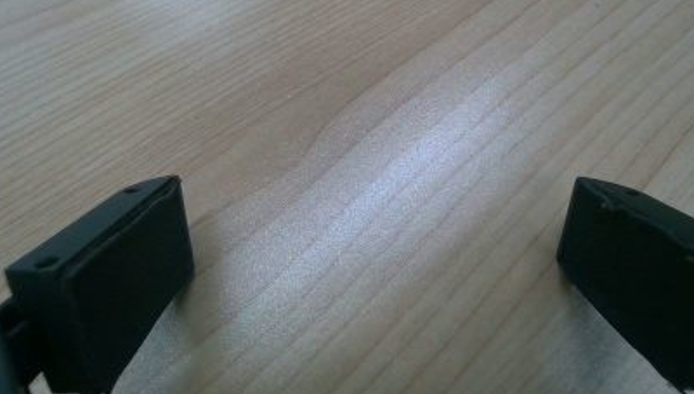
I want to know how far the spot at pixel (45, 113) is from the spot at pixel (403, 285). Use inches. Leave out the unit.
4.6
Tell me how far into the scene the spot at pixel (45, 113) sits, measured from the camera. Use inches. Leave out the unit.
4.4
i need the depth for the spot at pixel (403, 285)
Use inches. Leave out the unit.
3.7
